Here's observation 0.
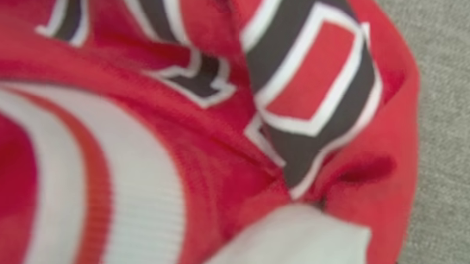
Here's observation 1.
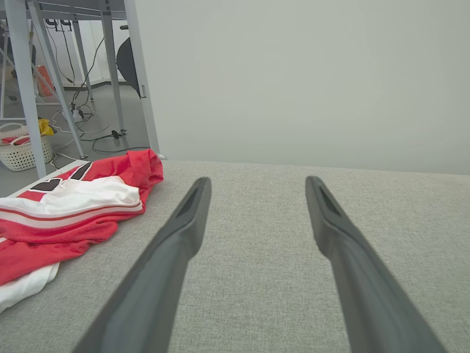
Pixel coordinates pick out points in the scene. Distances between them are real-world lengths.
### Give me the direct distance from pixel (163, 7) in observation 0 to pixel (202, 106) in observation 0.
1.9 cm

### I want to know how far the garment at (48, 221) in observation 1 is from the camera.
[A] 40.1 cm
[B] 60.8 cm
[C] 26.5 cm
C

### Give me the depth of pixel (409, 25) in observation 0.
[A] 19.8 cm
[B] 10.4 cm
B

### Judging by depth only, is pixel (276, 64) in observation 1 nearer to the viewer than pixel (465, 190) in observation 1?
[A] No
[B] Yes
A

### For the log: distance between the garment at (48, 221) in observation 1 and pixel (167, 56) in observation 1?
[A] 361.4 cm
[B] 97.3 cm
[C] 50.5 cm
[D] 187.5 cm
C

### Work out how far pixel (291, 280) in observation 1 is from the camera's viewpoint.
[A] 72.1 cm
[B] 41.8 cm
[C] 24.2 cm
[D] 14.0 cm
C

